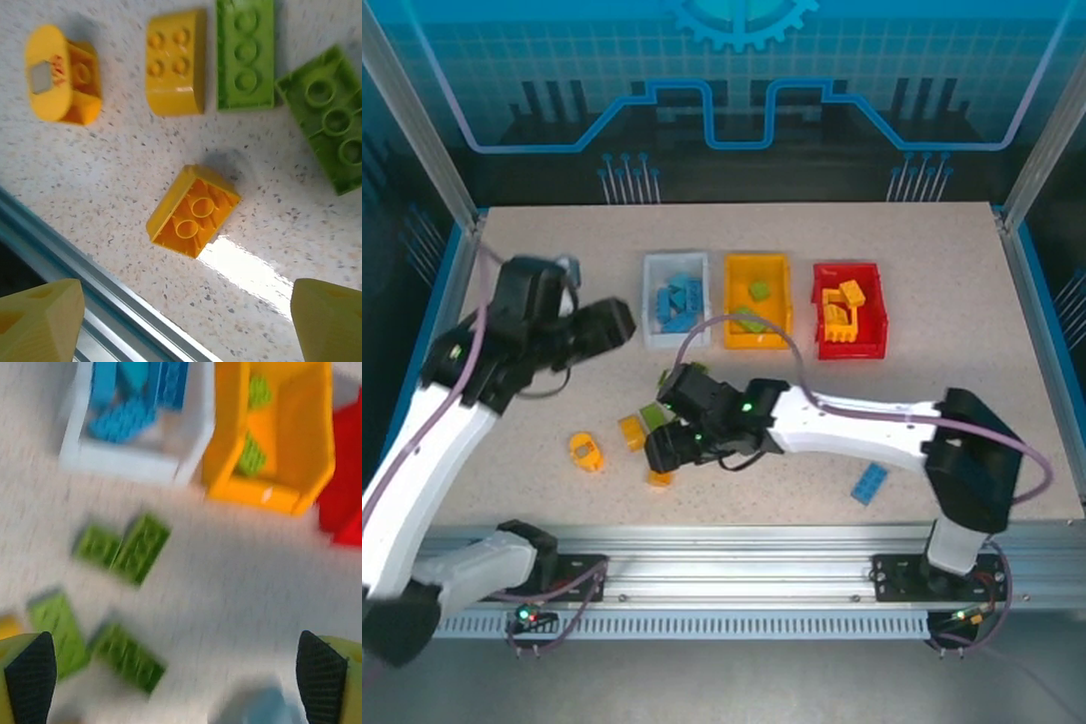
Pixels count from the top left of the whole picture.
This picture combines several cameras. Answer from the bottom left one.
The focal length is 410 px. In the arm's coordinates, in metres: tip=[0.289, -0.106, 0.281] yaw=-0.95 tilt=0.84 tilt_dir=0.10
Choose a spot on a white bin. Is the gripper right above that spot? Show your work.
White bin: pixel (124, 463)
Going straight down, the gripper lands at: (15, 613)
Gap right in the picture ≈ 0.073 m
Gap up in the picture ≈ 0.126 m
Picture right, in the arm's axes = (cos(yaw), sin(yaw)) = (cos(-0.95), sin(-0.95)) = (0.582, -0.813)
Picture up, in the arm's axes = (-sin(yaw), cos(yaw)) = (0.813, 0.582)
Move = gap right × picture right + gap up × picture up = 0.073 × (0.582, -0.813) + 0.126 × (0.813, 0.582) = (0.145, 0.014) m
Target = tip + move = (0.289, -0.106) + (0.145, 0.014) = (0.434, -0.092) m
Length of the move = √(0.145² + 0.014²) = 0.146 m
Lined up (within 0.02 m)? 0.146 ≥ 0.02, so no
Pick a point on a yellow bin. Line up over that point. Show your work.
Yellow bin: pixel (311, 422)
Going straight down, the gripper lands at: (15, 613)
Gap right in the picture ≈ 0.275 m
Gap up in the picture ≈ 0.199 m
Picture right, in the arm's axes = (cos(yaw), sin(yaw)) = (cos(-0.95), sin(-0.95)) = (0.582, -0.813)
Picture up, in the arm's axes = (-sin(yaw), cos(yaw)) = (0.813, 0.582)
Move = gap right × picture right + gap up × picture up = 0.275 × (0.582, -0.813) + 0.199 × (0.813, 0.582) = (0.322, -0.108) m
Target = tip + move = (0.289, -0.106) + (0.322, -0.108) = (0.611, -0.214) m
Length of the move = √(0.322² + (-0.108)²) = 0.340 m
Lined up before moving (within 0.02 m)? 0.340 ≥ 0.02, so no
